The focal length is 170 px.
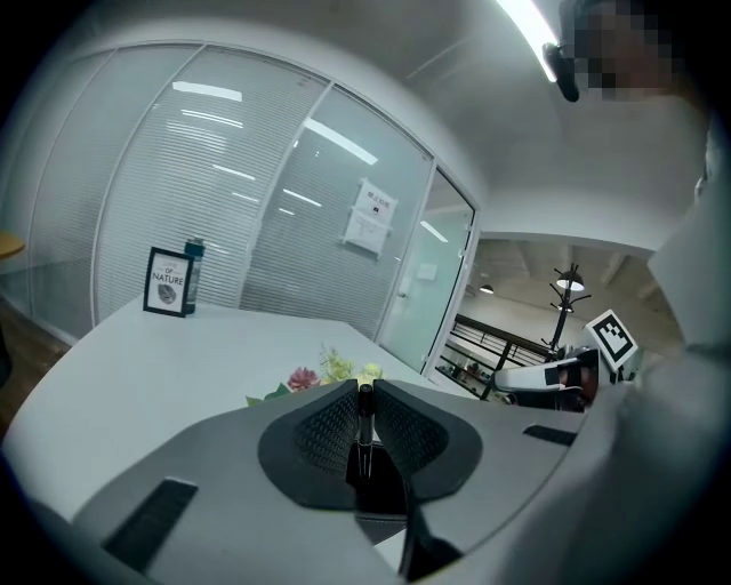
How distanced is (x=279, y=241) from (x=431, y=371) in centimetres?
216.8

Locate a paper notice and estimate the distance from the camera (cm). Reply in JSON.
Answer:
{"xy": [368, 222], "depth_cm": 120.1}

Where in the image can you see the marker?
(363,413)

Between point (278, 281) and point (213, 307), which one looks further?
point (278, 281)

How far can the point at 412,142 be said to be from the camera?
122.7 cm

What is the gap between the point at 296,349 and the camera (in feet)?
1.767

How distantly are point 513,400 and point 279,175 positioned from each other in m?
1.296

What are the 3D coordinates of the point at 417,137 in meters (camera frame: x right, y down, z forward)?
(0.469, -1.414, 1.205)

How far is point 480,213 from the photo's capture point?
1.881 m

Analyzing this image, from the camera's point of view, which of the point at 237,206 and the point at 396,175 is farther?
the point at 396,175

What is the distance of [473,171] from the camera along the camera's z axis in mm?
1690

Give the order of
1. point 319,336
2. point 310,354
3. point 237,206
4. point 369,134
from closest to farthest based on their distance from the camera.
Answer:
1. point 310,354
2. point 319,336
3. point 237,206
4. point 369,134

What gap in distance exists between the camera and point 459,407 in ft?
0.203

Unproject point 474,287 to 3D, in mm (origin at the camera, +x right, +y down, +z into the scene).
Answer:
(3218, -198, 4597)

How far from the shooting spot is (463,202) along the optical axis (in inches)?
71.09

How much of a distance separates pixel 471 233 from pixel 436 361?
1.663 metres

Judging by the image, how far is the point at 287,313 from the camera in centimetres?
106.7

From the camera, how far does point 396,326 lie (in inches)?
85.44

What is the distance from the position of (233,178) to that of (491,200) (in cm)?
281.2
